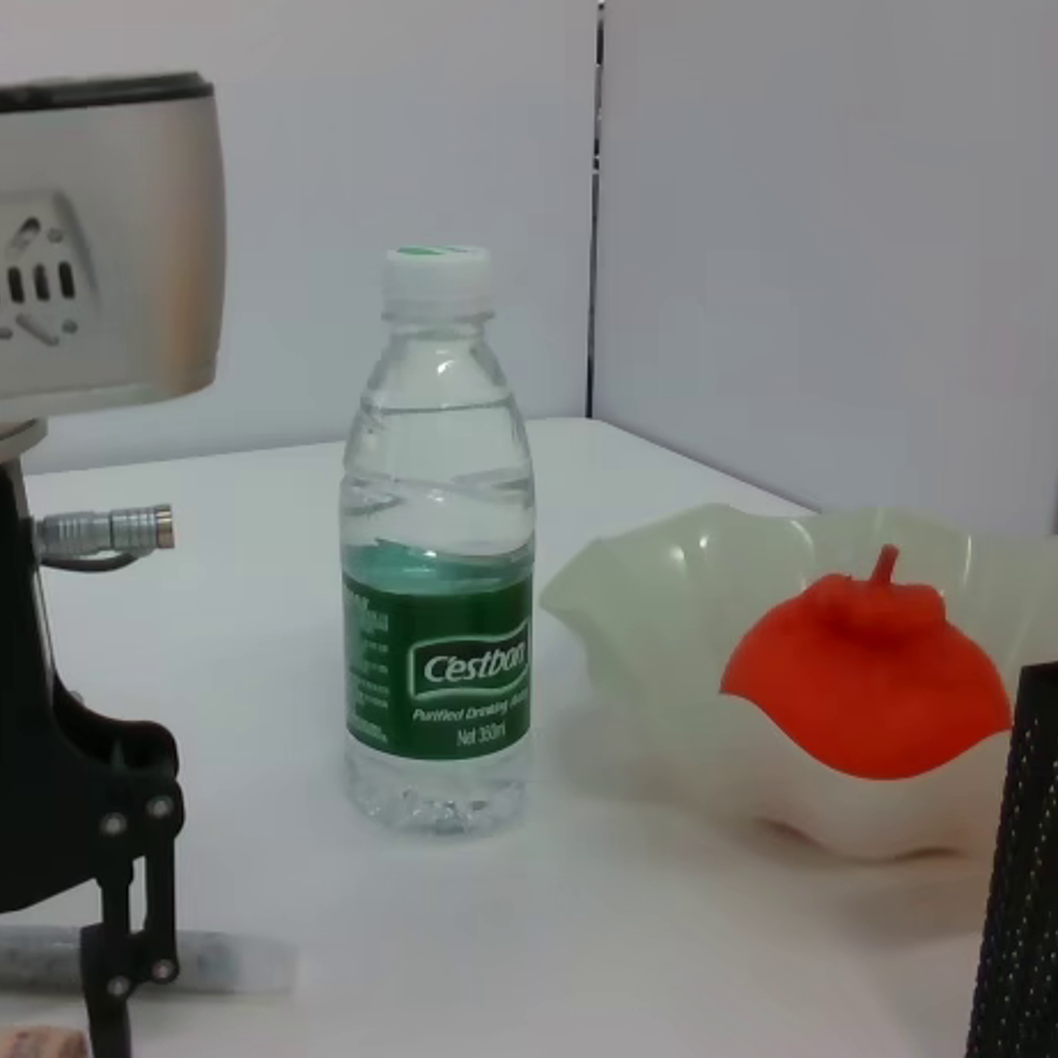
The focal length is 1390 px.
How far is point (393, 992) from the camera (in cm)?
35.9
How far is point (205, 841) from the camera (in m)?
0.431
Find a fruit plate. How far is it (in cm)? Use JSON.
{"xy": [664, 597], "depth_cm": 53.0}
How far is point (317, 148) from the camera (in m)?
0.832
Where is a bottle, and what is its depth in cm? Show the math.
Location: (439, 471)
Edges: (437, 249), (437, 834)
Apparent size = 834 − 249 = 585 px
Real size ≈ 17.7 cm
Depth = focal length × real size / apparent size = 1390 × 17.7 / 585 = 42.1 cm
